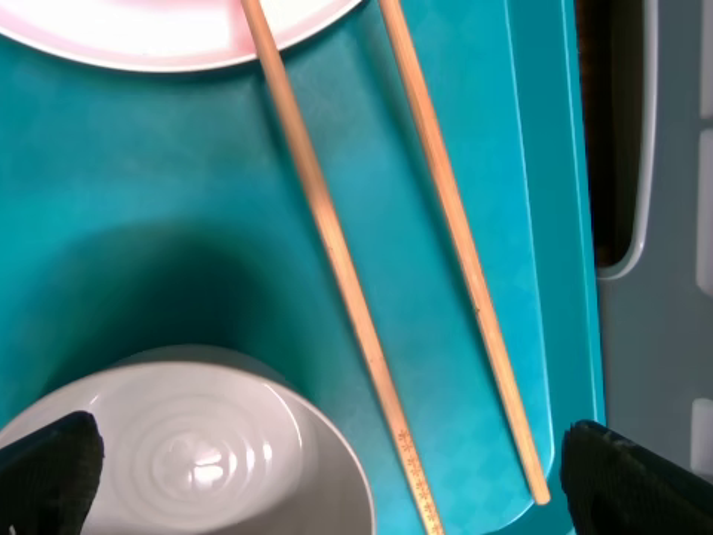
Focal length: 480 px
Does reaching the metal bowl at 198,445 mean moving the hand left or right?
I'm going with left.
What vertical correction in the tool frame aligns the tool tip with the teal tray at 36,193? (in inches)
Go 1.0 in up.
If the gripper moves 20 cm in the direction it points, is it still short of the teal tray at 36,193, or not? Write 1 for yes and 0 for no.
0
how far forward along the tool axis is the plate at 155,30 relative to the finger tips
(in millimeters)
Roughly 90 mm ahead of the tips.
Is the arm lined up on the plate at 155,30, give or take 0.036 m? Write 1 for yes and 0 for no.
0
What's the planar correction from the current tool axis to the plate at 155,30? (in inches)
Move the gripper 2.1 in left and 2.9 in up.
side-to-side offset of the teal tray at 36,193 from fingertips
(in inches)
3.8 in left or so.
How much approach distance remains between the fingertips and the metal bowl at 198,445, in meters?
Around 0.057 m forward.
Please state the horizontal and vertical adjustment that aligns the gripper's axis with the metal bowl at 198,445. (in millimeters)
It's 48 mm left and 61 mm down.
